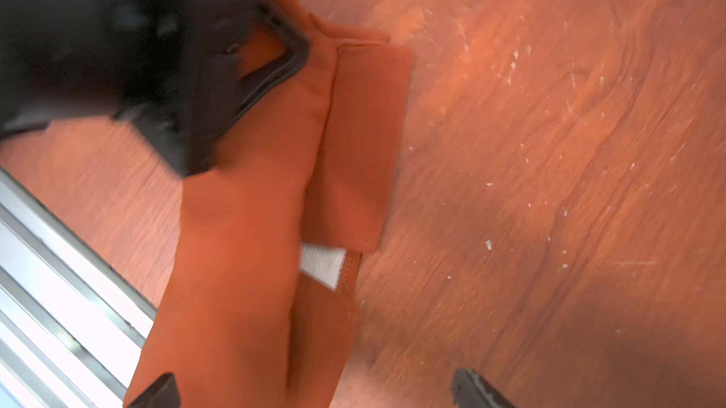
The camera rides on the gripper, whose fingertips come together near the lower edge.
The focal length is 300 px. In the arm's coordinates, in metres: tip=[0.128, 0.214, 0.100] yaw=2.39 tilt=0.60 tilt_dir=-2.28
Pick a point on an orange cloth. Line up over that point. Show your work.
Orange cloth: pixel (236, 283)
Going straight down, the gripper lands at: (330, 330)
Gap right in the picture ≈ -0.049 m
Gap up in the picture ≈ 0.029 m
Picture right, in the arm's axes = (cos(yaw), sin(yaw)) = (cos(2.39), sin(2.39)) = (-0.731, 0.683)
Picture up, in the arm's axes = (-sin(yaw), cos(yaw)) = (-0.683, -0.731)
Move = gap right × picture right + gap up × picture up = -0.049 × (-0.731, 0.683) + 0.029 × (-0.683, -0.731) = (0.016, -0.055) m
New position = tip + move = (0.128, 0.214) + (0.016, -0.055) = (0.144, 0.159) m
Length of the move = √(0.016² + (-0.055)²) = 0.057 m
Already lined up (within 0.02 m)? 0.057 ≥ 0.02, so no
